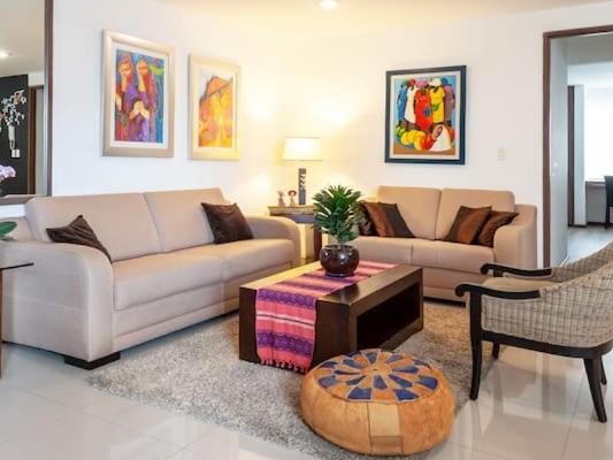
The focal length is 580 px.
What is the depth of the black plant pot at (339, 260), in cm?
333.4
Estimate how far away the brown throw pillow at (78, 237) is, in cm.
340.0
